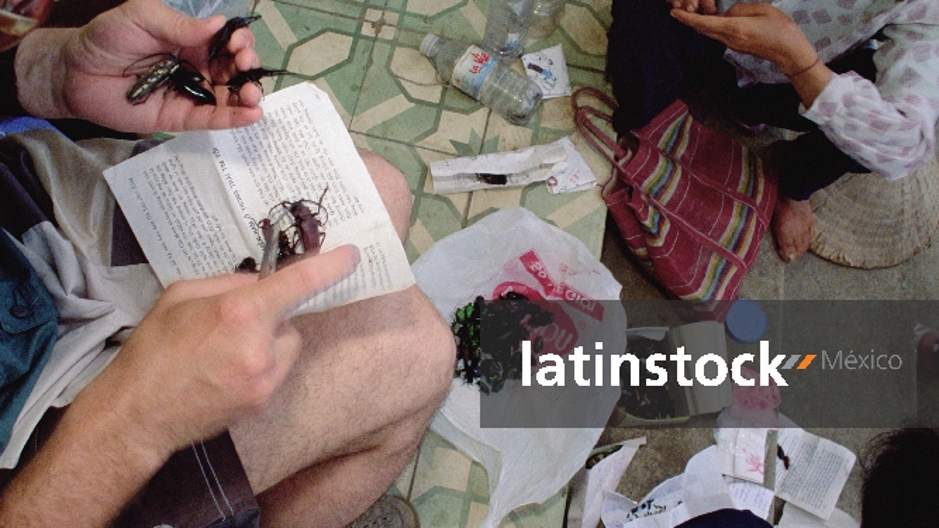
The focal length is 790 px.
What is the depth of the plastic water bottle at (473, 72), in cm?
178.7
